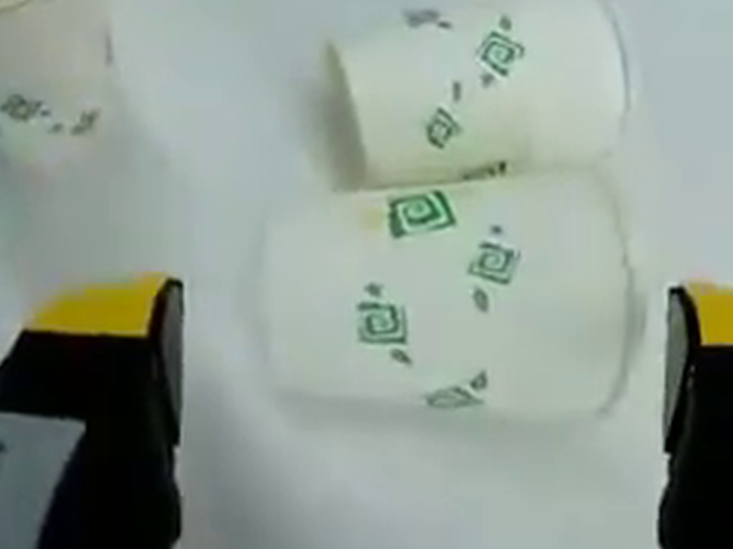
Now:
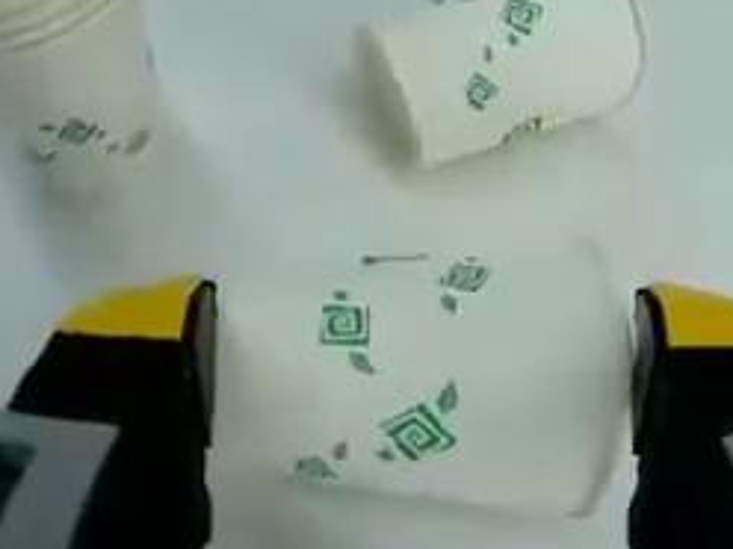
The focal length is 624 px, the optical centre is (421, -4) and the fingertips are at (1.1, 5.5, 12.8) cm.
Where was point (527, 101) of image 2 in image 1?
[492, 144]
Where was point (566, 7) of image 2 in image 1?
[547, 52]
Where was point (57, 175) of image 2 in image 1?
[4, 147]
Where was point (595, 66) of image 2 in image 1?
[572, 116]
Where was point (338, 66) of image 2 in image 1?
[308, 73]
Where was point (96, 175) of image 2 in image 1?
[38, 152]
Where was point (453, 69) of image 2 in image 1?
[417, 102]
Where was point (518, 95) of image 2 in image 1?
[483, 137]
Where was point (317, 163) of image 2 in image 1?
[269, 172]
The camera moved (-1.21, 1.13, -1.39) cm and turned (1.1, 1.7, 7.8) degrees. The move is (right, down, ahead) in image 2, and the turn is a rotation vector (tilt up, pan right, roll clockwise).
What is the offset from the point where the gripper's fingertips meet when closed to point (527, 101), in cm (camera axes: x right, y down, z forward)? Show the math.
Same point in image 1: (492, 144)
Lens distortion: small
Corrected for the turn = (492, 144) rotated by (-1.1, -1.7, -7.8) degrees = (494, 146)
Parallax in y = 146 - 101 = 45 px
Pixels from centre = 146 - (-4) = 150 px
Depth = (focal length · move down - pixels from centre · move ahead) / parallax = (624 · 1.13 - 150 · (-1.39)) / 45 = (705.12 - (-208.5)) / 45 = 913.62 / 45 = 20.3 cm
Right of the camera = (x - centre x) · depth / focal length = (527 - 421) · 20.3 / 624 = 3.4 cm
Down from the camera = (y - centre y) · depth / focal length = (101 - (-4)) · 20.3 / 624 = 3.4 cm
Offset = (right, down, depth) - fingertips = (3.4, 3.4, 20.3) - (1.1, 5.5, 12.8) = (2.3, -2.1, 7.5) cm
Would closing now pinch that exact spot? no
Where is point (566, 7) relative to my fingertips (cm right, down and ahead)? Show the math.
Same point in image 1: (547, 52)
Lens distortion: small
Corrected for the turn = (547, 52) rotated by (-1.1, -1.7, -7.8) degrees = (535, 47)
Parallax in y = 47 - 7 = 40 px
Pixels from centre = 47 - (-4) = 51 px
Depth = (focal length · move down - pixels from centre · move ahead) / parallax = (624 · 1.13 - 51 · (-1.39)) / 40 = (705.12 - (-70.89)) / 40 = 776.01 / 40 = 19.4 cm
Right of the camera = (x - centre x) · depth / focal length = (566 - 421) · 19.4 / 624 = 4.5 cm
Down from the camera = (y - centre y) · depth / focal length = (7 - (-4)) · 19.4 / 624 = 0.3 cm
Offset = (right, down, depth) - fingertips = (4.5, 0.3, 19.4) - (1.1, 5.5, 12.8) = (3.4, -5.2, 6.6) cm
Would closing now pinch that exact spot? no
